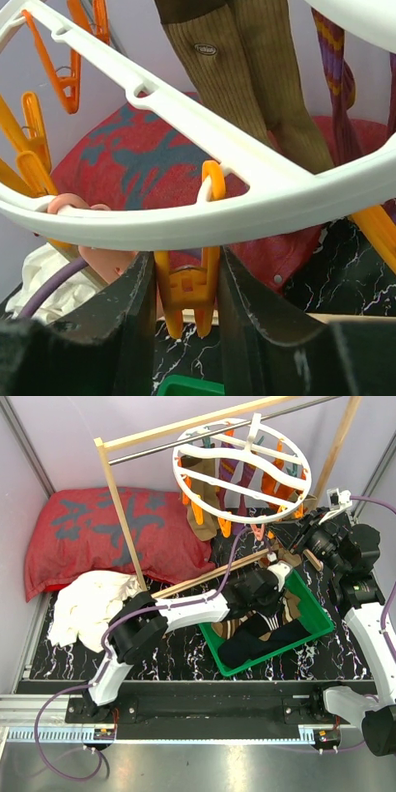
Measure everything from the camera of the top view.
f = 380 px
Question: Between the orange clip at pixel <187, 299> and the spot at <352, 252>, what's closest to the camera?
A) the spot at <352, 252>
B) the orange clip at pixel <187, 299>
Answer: B

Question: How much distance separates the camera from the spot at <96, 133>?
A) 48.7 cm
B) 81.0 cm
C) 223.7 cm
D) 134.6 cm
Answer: B

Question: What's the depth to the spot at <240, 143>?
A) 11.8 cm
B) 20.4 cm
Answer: A

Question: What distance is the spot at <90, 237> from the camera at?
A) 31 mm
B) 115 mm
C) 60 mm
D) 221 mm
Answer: B

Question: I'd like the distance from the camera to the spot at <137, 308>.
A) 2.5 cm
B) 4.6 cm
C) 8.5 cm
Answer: C

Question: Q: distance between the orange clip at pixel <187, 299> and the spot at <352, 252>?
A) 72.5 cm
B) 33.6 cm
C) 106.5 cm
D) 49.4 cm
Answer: D

